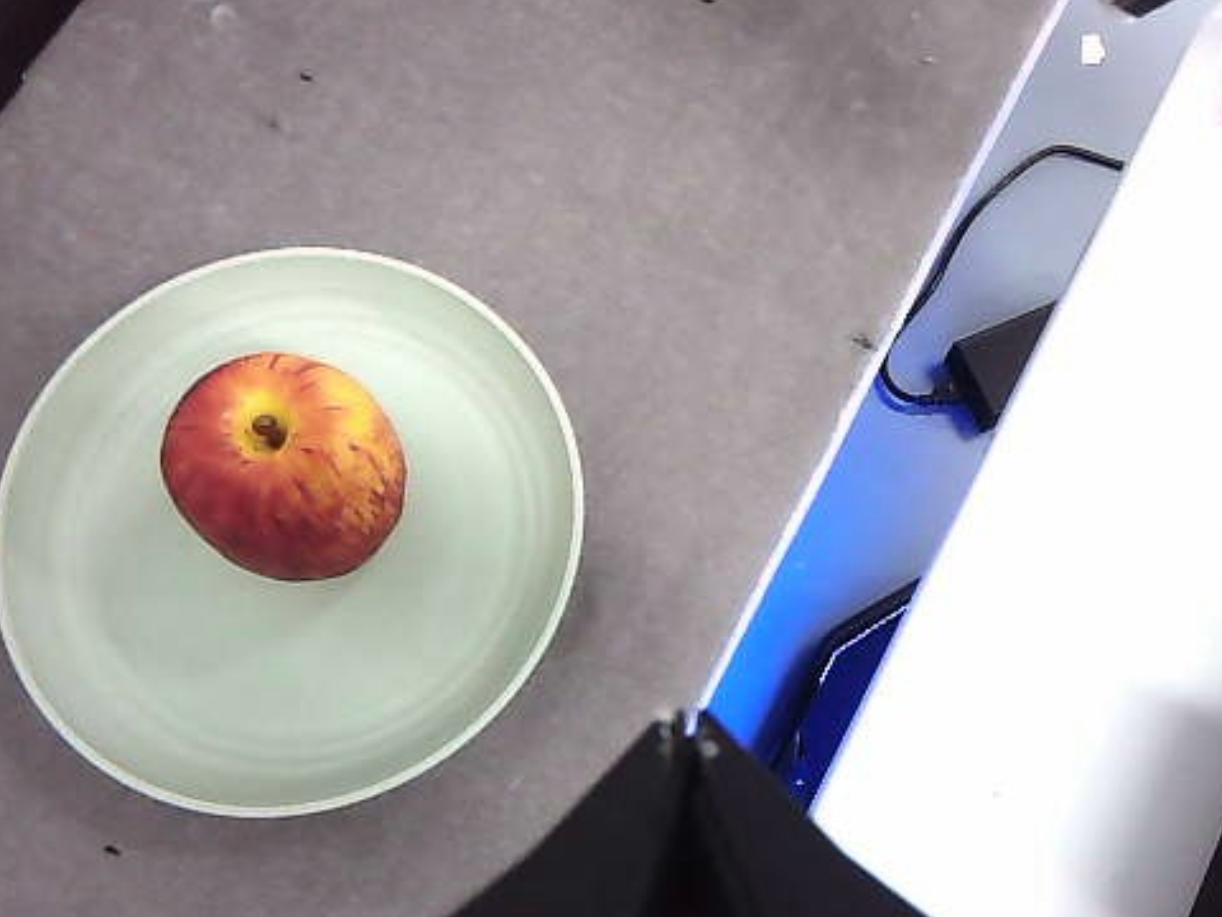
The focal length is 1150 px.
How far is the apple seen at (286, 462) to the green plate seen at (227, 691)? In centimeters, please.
Roughly 9.2 cm.

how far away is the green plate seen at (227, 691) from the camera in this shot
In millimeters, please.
Maybe 399 mm.

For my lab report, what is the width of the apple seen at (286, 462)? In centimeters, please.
I'd say 7.7 cm.

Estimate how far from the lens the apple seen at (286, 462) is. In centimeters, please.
Estimated at 36.1 cm.

